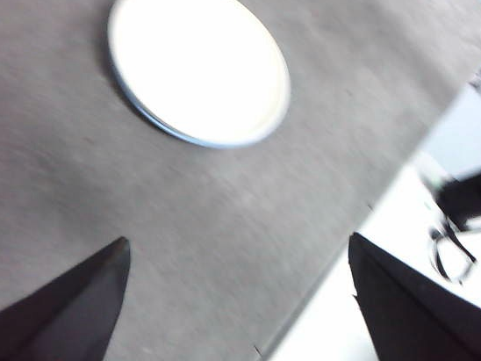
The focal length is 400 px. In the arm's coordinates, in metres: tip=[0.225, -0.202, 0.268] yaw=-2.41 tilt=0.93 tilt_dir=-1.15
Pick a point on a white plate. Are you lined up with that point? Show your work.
White plate: at (200, 58)
Where the gripper would land if lowered vertically: (128, 325)
Error right in the image: about 0.042 m
Error up in the image: about 0.281 m
Image right, in the arm's axes = (cos(yaw), sin(yaw)) = (cos(-2.41), sin(-2.41)) = (-0.744, -0.668)
Image up, in the arm's axes = (-sin(yaw), cos(yaw)) = (0.668, -0.744)
Move = error right * image right + error up * image up = 0.042 * (-0.744, -0.668) + 0.281 * (0.668, -0.744) = (0.156, -0.237) m
Target = tip + move = (0.225, -0.202) + (0.156, -0.237) = (0.381, -0.439) m
Length of the move = sqrt(0.156^2 + (-0.237)^2) = 0.284 m
Lined up (within 0.02 m)? 0.284 >= 0.02, so no
